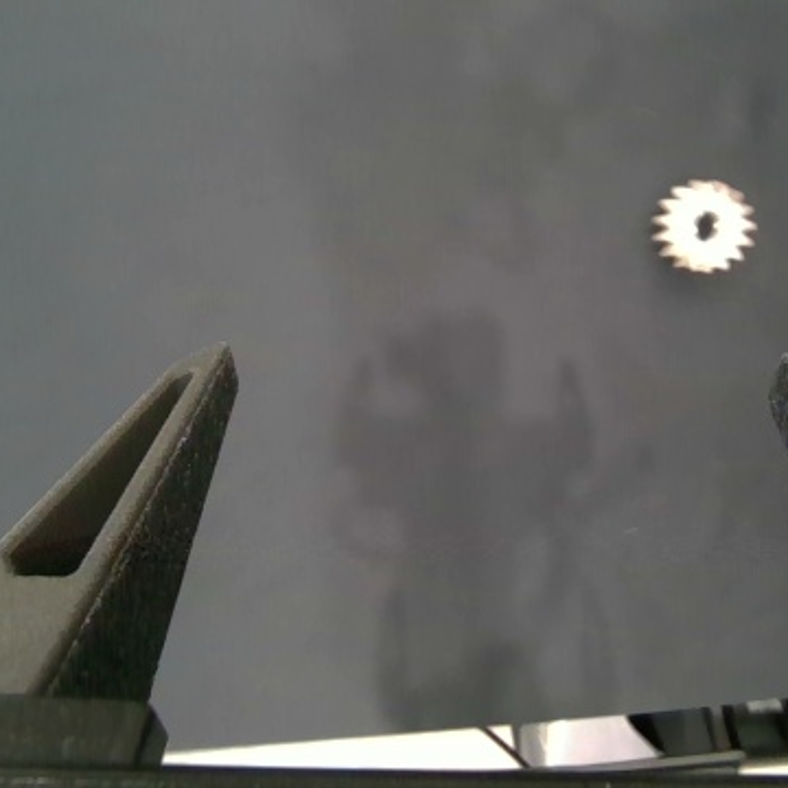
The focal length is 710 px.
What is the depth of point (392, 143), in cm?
36.3
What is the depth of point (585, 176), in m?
0.362
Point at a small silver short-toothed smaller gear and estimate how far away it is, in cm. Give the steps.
Position in the image: (703, 217)
Edges: (655, 221), (748, 231)
Apparent size = sqrt((748 - 655)^2 + (231 - 221)^2) = 94 px
True size: about 4.4 cm
Distance = focal length * true size / apparent size = 710 * 4.4 / 94 = 33.2 cm
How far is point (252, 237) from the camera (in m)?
0.370
